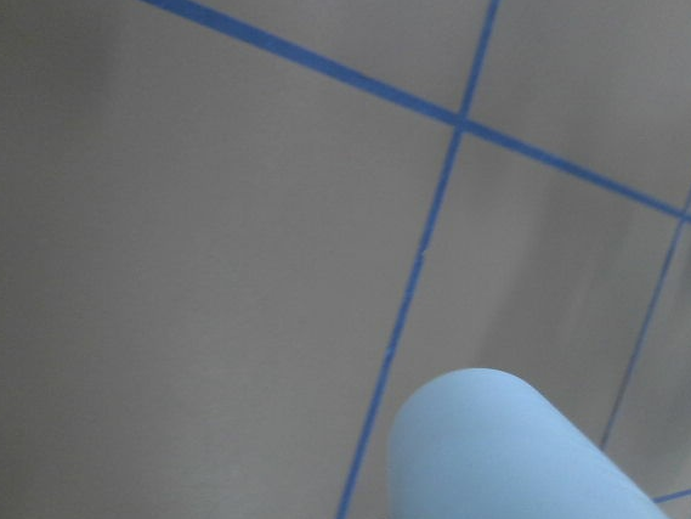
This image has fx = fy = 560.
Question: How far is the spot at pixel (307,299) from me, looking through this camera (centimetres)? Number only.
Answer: 39.5

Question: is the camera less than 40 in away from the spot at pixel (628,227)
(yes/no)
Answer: yes

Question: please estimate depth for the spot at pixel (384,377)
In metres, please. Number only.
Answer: 0.455

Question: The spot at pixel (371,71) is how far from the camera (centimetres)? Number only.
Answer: 37.5

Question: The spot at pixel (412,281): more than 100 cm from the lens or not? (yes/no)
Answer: no

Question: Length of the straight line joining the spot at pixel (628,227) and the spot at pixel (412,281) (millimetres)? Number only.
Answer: 299

